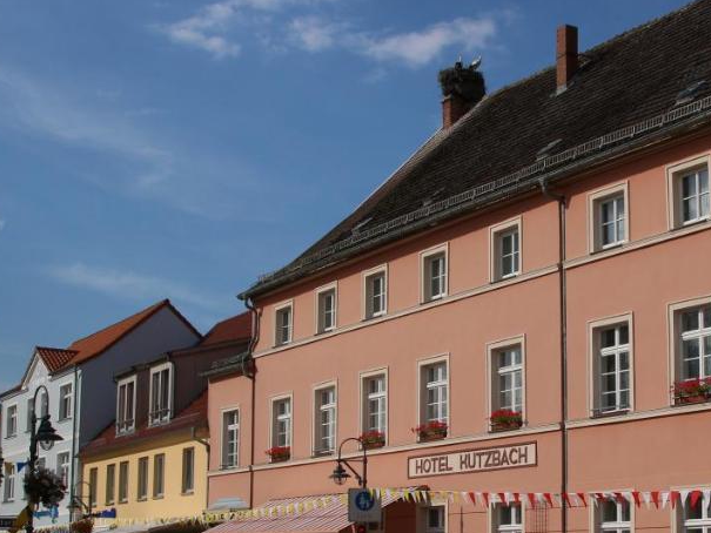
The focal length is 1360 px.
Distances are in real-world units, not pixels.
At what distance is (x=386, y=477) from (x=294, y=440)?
5.35m

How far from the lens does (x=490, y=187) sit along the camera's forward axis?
28.8 m

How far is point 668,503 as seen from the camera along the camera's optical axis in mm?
22341

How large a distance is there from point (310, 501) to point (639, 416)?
12.0m

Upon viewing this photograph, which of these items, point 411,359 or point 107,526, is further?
point 107,526

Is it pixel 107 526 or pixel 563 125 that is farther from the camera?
pixel 107 526

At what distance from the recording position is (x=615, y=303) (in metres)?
24.7

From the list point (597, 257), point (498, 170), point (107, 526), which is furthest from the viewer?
point (107, 526)

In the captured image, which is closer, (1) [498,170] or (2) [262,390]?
(1) [498,170]

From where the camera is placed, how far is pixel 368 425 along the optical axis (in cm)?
3295

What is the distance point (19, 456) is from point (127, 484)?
50.8 ft

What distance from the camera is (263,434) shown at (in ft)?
125

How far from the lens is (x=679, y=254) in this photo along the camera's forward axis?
23.3m

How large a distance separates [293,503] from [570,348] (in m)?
11.0

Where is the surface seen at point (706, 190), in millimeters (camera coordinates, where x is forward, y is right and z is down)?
(23233, 6089, -1333)

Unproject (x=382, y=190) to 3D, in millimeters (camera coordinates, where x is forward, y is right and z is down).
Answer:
(38598, 779, -2126)

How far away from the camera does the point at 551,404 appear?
85.9 ft

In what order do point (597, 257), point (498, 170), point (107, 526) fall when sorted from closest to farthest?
1. point (597, 257)
2. point (498, 170)
3. point (107, 526)

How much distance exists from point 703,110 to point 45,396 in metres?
41.5

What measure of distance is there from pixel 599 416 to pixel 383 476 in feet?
26.8

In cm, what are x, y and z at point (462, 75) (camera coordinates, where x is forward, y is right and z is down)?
(3929, 308, -547)

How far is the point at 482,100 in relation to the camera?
3830 centimetres

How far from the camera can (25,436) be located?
61.8 metres
